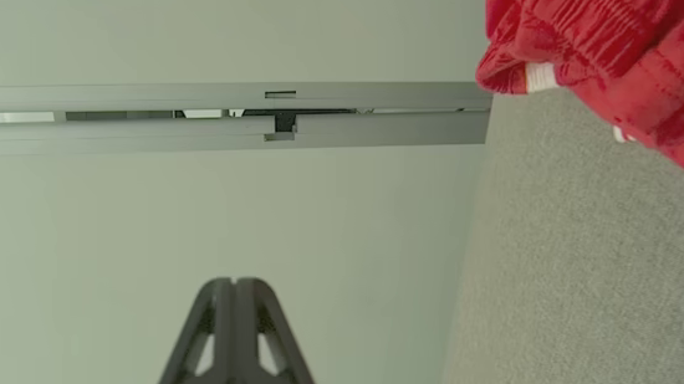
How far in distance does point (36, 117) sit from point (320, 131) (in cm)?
19.6

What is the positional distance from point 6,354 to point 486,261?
1.174 feet

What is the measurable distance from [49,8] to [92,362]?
26.3 cm

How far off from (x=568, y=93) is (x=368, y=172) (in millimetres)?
246

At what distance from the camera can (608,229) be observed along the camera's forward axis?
0.220m

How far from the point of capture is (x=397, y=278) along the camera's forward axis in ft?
1.690

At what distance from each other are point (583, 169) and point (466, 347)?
13.9 cm

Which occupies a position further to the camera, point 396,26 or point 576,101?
point 396,26

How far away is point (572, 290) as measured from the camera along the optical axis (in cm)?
24.1

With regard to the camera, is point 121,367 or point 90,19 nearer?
point 90,19

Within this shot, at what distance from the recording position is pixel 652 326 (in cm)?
20.2

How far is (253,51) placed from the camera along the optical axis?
0.406m

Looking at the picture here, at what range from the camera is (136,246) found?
41.4 cm

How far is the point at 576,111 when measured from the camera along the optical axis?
0.237 meters

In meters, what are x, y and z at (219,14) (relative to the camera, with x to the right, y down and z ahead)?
(-0.077, -0.113, 0.392)

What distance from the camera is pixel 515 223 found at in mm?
283

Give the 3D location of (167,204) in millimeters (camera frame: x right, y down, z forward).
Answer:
(-117, 7, 406)

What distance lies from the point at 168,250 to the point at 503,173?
0.231 metres

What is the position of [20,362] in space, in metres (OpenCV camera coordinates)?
(-0.248, 0.132, 0.436)

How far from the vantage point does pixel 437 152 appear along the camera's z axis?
492 millimetres

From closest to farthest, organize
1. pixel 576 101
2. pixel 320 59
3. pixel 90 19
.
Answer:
pixel 576 101
pixel 90 19
pixel 320 59

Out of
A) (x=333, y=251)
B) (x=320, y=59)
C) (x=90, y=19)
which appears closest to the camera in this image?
(x=90, y=19)

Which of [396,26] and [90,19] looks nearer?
[90,19]
